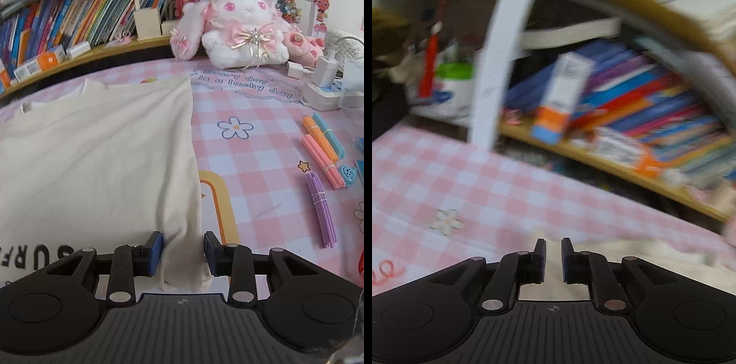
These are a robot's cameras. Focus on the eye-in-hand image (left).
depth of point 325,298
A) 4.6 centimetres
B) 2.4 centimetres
A
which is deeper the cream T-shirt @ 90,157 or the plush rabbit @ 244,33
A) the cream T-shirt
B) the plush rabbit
B
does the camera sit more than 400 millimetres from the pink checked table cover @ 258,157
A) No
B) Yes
A
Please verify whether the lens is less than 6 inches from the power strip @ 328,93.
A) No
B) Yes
A
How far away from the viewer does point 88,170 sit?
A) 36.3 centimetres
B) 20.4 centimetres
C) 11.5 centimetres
B
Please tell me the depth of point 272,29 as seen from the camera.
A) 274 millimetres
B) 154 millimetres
A
